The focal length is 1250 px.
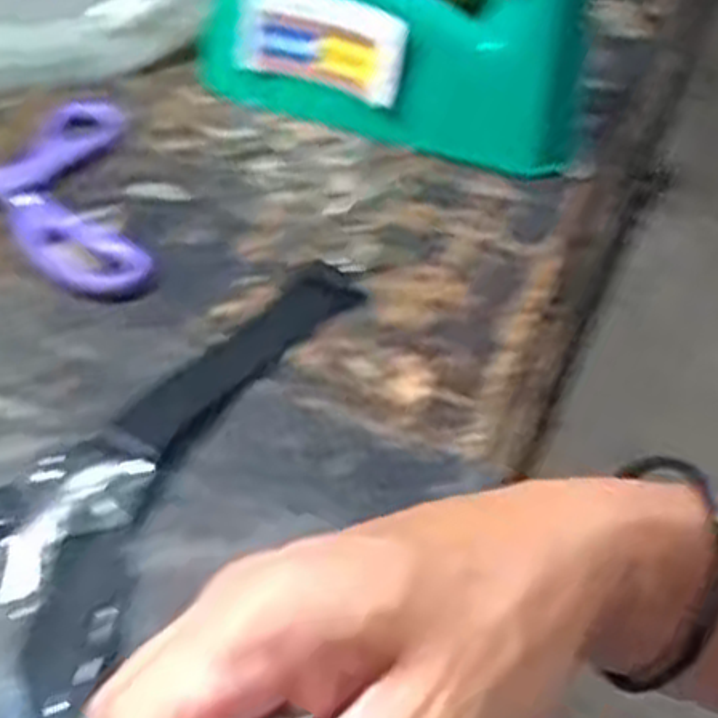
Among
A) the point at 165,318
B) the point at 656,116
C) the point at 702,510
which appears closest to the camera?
the point at 702,510

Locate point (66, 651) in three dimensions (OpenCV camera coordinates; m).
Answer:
(-0.098, 0.098, 0.408)

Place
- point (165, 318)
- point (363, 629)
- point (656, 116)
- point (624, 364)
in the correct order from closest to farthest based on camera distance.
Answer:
point (363, 629) → point (165, 318) → point (656, 116) → point (624, 364)

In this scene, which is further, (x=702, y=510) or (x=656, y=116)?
(x=656, y=116)

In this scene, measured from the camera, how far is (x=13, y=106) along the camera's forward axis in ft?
2.15

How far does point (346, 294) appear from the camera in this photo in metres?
0.56

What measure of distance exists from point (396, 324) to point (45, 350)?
0.15 metres

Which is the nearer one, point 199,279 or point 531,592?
point 531,592

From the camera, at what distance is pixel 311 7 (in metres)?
0.61

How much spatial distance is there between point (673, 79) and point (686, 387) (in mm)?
897

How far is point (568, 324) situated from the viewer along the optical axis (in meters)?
0.60

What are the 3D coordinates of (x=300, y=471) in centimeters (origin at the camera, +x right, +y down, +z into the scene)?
(-2.3, 4.4, 48.7)

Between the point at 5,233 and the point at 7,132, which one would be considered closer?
the point at 5,233

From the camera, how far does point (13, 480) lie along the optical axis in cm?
45.7

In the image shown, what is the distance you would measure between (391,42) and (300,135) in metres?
0.08

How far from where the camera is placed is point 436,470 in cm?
48.6

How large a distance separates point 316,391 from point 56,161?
0.636ft

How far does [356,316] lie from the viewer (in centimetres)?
55.5

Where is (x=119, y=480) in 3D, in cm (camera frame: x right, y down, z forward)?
(-8.9, 4.5, 45.6)

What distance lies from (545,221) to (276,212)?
132mm

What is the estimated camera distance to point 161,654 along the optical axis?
0.867ft

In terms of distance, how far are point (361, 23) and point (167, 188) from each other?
0.12 metres

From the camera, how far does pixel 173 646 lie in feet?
0.87
